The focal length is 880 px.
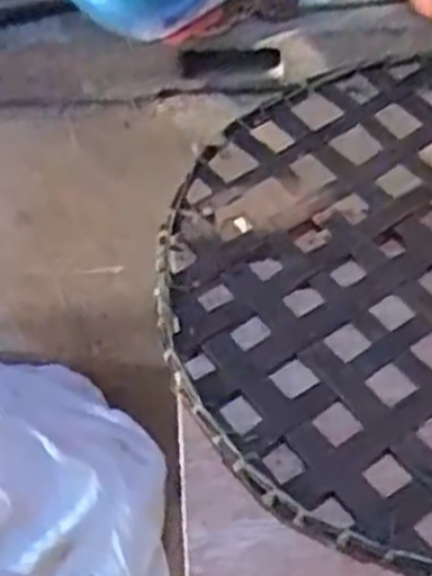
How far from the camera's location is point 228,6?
0.864 m

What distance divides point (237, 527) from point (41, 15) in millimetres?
600

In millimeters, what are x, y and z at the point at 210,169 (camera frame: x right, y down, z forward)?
(-2, -76, 604)

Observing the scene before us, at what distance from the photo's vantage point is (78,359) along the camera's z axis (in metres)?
1.187

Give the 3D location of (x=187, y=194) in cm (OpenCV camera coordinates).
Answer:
(-1.7, -5.9, 58.9)

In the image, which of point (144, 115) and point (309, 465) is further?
point (144, 115)

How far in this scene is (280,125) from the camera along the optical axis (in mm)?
615

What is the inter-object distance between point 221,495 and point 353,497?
6.9 cm

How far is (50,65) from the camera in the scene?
0.887m

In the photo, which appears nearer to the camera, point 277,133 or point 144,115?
point 277,133

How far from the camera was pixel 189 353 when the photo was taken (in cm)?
49.9

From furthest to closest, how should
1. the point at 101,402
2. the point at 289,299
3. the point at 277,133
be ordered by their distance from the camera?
the point at 101,402
the point at 277,133
the point at 289,299

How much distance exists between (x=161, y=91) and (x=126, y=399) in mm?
476

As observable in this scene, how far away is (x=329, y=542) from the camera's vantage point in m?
0.421

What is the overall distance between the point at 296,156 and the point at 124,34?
320mm

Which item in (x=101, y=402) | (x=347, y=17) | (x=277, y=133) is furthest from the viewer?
(x=101, y=402)

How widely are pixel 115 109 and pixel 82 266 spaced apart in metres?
0.225

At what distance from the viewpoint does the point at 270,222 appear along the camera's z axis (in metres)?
0.568

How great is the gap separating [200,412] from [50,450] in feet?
2.319

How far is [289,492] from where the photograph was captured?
44.0 cm

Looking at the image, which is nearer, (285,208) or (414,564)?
(414,564)

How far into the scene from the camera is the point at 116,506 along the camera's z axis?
1.099 m

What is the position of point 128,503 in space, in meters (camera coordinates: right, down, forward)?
(-0.110, 0.272, 1.099)
